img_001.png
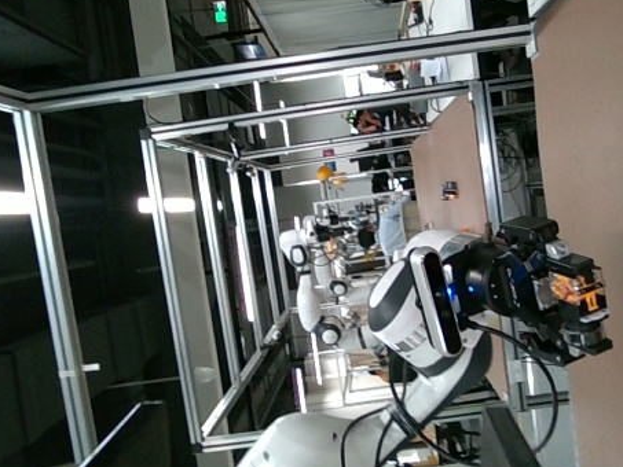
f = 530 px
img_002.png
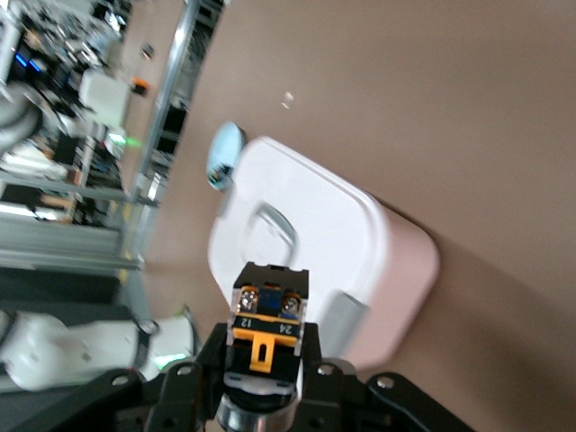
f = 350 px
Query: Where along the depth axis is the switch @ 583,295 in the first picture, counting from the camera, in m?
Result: approximately 0.461 m
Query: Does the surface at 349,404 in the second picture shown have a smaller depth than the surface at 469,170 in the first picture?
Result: yes
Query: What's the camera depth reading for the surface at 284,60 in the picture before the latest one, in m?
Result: approximately 1.256 m
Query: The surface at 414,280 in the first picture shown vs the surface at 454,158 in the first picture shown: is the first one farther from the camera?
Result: no
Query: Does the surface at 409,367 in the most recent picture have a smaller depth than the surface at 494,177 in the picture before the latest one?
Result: yes
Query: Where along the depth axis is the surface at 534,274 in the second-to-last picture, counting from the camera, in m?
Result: approximately 0.503 m
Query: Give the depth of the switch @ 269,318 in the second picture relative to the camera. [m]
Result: approximately 0.133 m
